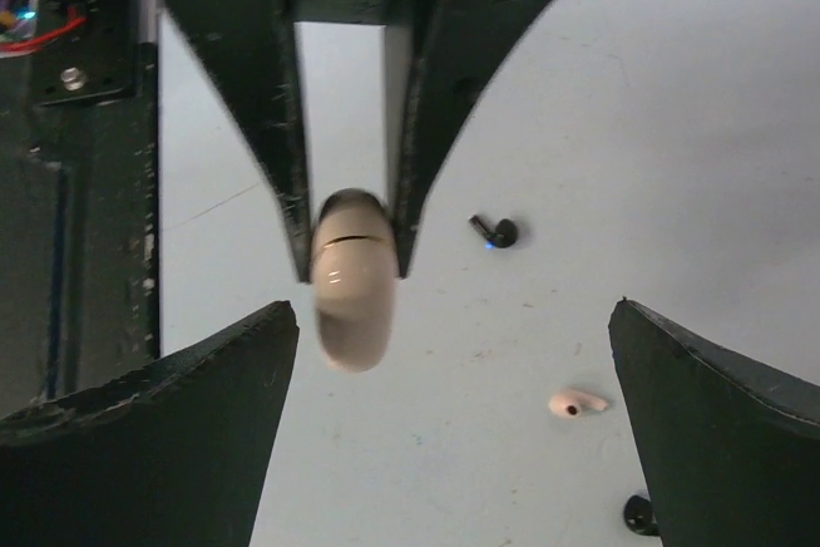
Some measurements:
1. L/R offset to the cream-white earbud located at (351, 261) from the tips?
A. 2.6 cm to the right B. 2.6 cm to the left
B. 2.6 cm to the left
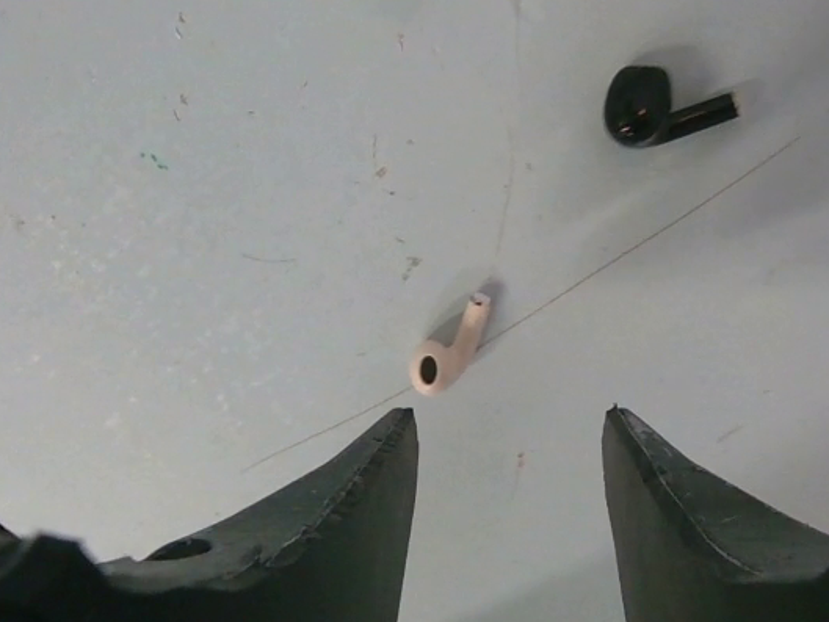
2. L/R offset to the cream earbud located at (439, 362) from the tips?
2.0 cm to the left.
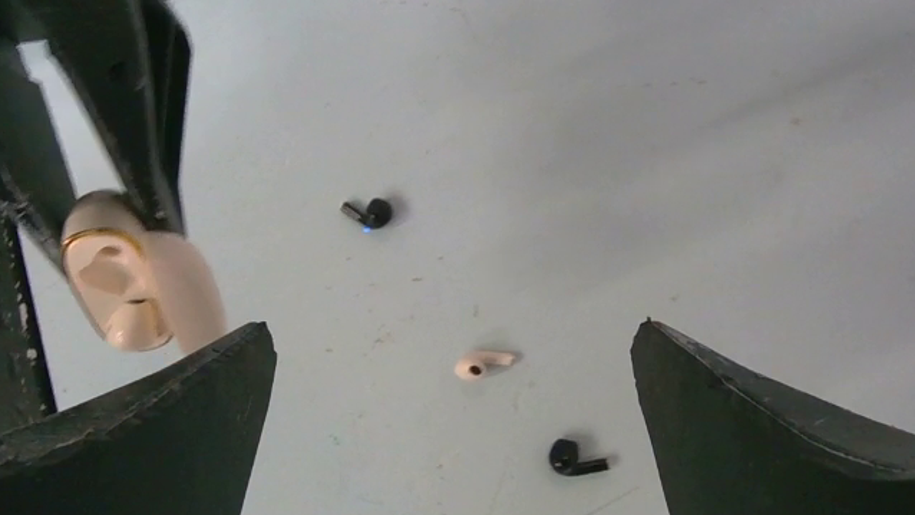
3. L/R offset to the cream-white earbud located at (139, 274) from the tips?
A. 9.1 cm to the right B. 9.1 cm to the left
B. 9.1 cm to the left
